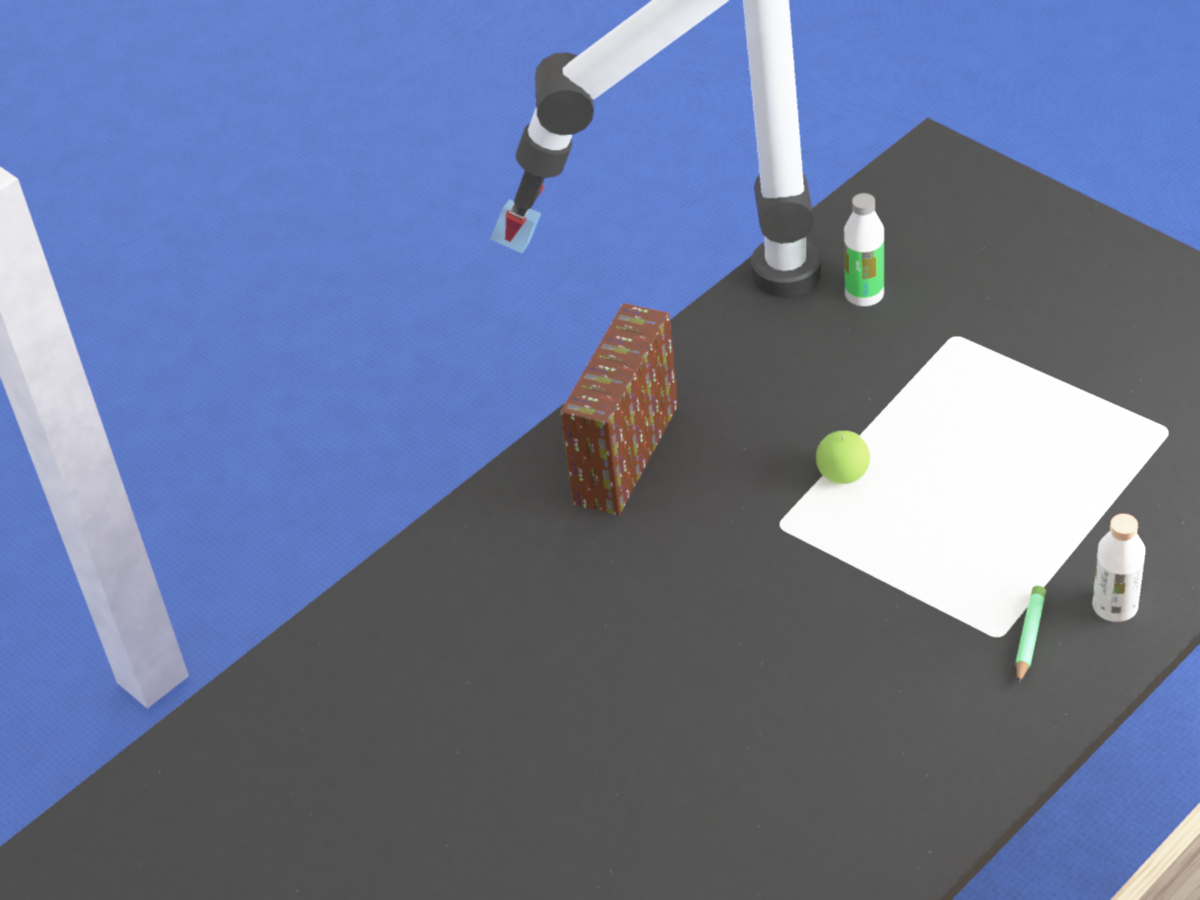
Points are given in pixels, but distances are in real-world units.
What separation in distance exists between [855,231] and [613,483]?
498 mm

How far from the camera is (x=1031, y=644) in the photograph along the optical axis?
9.022 feet

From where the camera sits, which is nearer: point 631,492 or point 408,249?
point 631,492

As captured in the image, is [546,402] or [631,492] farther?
[546,402]

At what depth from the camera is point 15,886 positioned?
2.66 metres

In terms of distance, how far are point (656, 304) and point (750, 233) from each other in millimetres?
271

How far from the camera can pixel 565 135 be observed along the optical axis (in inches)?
119.05

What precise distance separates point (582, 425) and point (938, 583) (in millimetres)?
474

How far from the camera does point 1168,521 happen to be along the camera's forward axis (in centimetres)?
288.2

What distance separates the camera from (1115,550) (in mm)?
2705

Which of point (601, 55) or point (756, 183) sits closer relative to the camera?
point (601, 55)

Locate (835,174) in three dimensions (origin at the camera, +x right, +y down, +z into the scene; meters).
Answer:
(0.483, -0.565, 4.805)

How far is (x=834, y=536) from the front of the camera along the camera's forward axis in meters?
2.91

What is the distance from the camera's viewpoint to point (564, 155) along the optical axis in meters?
3.05

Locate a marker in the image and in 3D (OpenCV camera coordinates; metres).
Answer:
(1030, 630), at (0.508, 0.213, 2.762)

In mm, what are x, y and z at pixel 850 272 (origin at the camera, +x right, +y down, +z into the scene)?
(338, -240, 3161)

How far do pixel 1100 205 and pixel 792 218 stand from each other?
1.575 ft

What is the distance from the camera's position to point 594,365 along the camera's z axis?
2.92 m
